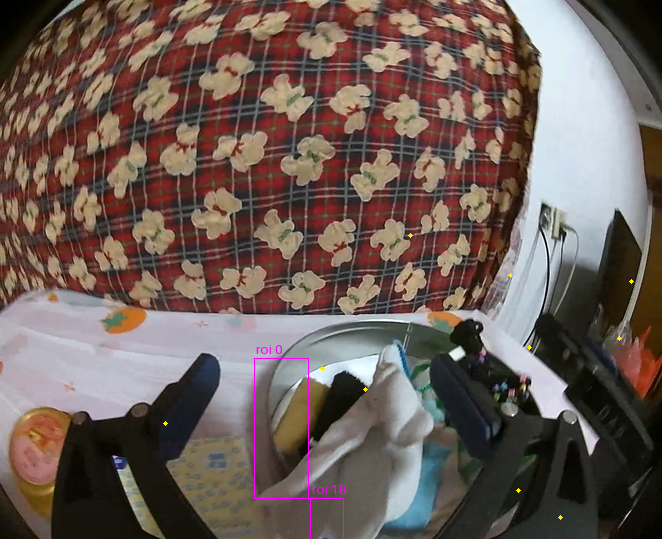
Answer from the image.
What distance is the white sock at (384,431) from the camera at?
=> Roughly 11.9 cm.
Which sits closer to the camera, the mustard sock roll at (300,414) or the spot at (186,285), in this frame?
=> Looks like the mustard sock roll at (300,414).
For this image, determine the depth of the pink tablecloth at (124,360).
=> The pink tablecloth at (124,360) sits about 25.4 cm away.
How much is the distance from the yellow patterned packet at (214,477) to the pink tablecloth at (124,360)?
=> It's about 25.0 cm.
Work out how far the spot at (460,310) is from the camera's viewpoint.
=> Roughly 50.6 cm.
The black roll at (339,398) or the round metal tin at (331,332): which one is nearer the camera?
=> That's the black roll.
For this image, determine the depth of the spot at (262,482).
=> It's about 15.9 cm away.
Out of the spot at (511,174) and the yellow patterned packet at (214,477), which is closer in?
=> The yellow patterned packet at (214,477) is nearer.
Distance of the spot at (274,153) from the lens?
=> Approximately 30.6 cm.
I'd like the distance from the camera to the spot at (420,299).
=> Around 48.4 cm.
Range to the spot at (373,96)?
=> Around 28.9 cm.
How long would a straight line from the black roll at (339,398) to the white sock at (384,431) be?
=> That's roughly 7.1 cm.
